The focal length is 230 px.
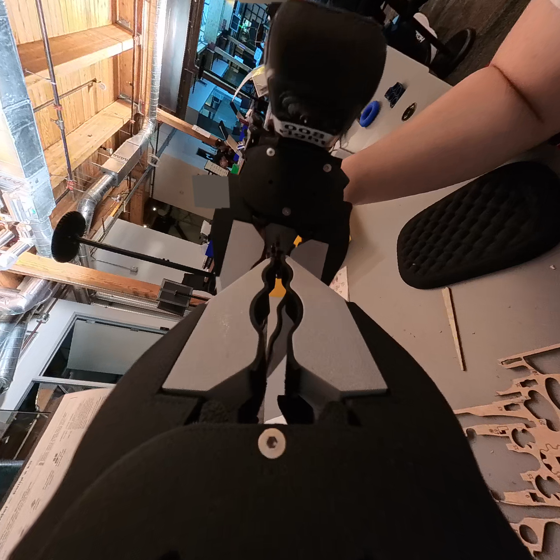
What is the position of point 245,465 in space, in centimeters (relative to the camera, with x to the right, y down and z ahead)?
(-0.7, 3.7, 4.7)

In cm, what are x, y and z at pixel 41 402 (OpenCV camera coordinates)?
(-347.9, 178.5, 342.8)

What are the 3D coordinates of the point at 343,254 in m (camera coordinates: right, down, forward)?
(0.045, -0.018, 0.166)

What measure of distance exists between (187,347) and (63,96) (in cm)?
535.2

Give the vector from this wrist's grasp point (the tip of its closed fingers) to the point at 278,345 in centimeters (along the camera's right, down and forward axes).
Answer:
(-0.1, 5.8, 0.4)

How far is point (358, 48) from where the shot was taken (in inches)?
3.16

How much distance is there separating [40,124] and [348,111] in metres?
5.07

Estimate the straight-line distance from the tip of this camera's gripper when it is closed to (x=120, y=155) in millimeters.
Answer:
5764

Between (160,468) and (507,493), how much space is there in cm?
32.0

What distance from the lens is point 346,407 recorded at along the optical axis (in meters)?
0.06

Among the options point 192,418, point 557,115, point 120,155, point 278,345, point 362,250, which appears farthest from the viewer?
point 120,155

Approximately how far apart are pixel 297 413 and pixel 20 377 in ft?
14.59

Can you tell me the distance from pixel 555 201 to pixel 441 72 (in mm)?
1761

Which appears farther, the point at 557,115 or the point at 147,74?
the point at 147,74

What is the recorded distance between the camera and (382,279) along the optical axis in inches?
16.68

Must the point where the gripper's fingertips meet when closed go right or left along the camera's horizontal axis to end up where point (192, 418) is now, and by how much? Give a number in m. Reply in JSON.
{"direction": "left", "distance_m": 0.021}

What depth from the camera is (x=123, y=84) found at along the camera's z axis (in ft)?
16.29

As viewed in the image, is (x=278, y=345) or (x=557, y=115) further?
(x=557, y=115)

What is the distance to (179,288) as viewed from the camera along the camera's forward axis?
2.43 m

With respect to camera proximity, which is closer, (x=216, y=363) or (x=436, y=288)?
(x=216, y=363)

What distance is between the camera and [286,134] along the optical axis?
0.486 ft

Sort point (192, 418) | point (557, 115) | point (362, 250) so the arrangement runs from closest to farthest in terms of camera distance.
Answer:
point (192, 418), point (557, 115), point (362, 250)

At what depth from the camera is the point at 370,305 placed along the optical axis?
43.1cm

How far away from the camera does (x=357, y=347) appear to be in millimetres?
76

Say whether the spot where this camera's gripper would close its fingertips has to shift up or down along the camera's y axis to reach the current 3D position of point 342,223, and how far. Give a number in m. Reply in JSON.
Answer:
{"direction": "up", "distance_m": 0.026}

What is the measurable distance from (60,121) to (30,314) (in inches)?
93.79

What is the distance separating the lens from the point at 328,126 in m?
0.12
